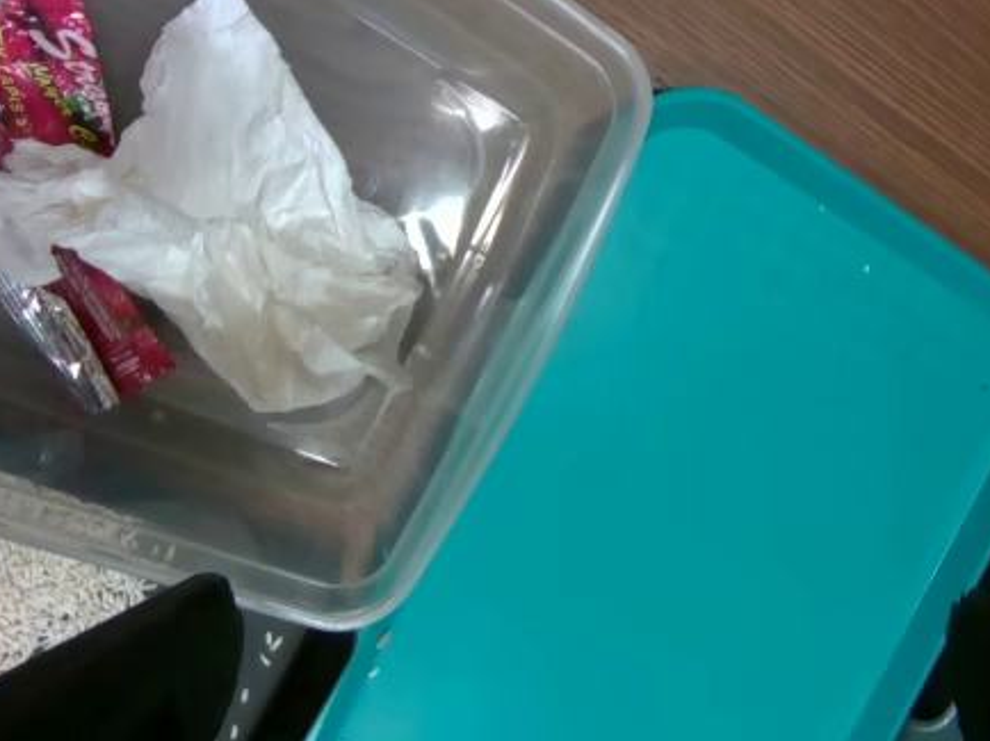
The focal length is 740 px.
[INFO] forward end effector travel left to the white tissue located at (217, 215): 6.3 inches
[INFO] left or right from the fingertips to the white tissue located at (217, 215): Left
